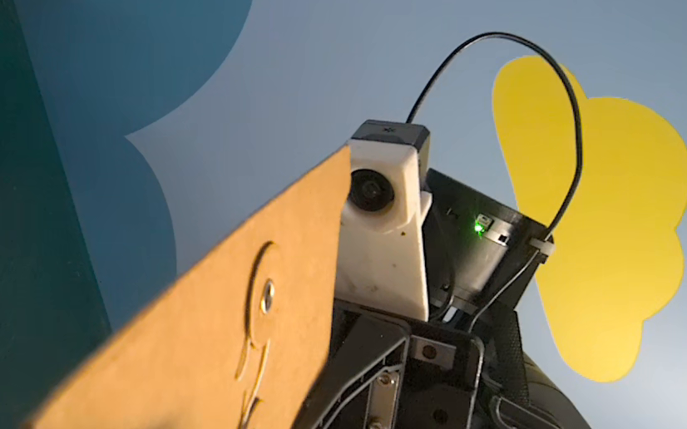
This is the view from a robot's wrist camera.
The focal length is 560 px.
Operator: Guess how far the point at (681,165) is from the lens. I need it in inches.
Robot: It's 28.8 in away.
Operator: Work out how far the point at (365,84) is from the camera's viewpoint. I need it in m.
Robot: It's 0.685 m away.
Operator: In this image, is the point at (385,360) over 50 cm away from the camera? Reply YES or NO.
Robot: NO
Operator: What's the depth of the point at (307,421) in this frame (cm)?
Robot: Its depth is about 19.0 cm.
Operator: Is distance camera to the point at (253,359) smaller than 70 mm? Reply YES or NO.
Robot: NO
